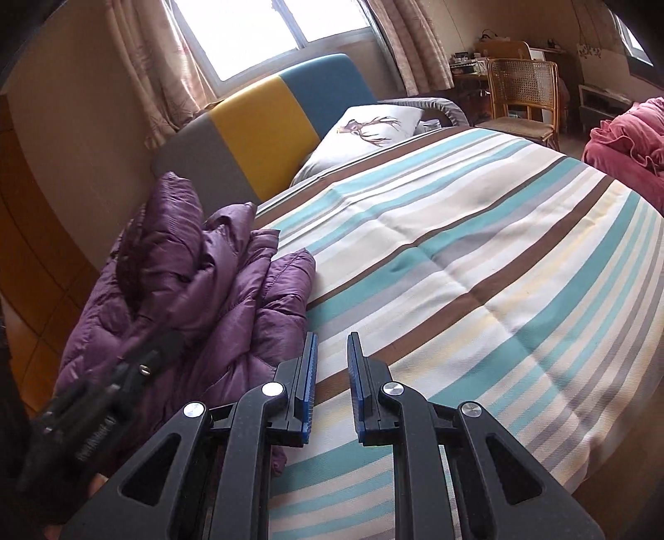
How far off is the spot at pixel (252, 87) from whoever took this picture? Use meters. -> roughly 0.863 m
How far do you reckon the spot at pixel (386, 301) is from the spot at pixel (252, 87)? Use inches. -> roughly 45.1 in
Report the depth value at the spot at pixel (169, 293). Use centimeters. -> roughly 13.8 cm
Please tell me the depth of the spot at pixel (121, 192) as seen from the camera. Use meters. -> roughly 1.033 m
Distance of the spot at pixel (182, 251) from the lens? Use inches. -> roughly 6.2 in
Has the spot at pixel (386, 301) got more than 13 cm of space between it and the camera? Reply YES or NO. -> YES
